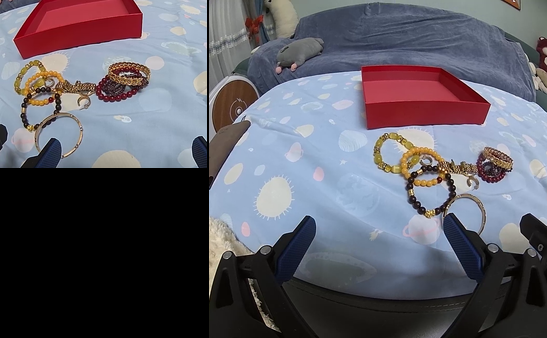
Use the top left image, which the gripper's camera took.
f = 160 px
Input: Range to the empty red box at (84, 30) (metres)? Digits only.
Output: 0.272
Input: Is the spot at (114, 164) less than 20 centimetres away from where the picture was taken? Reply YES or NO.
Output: YES
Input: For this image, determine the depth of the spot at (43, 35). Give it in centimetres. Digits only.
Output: 27.0
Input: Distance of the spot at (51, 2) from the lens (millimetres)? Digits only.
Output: 436
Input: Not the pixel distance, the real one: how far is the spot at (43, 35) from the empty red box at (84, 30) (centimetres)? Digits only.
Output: 7.4
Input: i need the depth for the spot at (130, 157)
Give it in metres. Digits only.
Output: 0.155
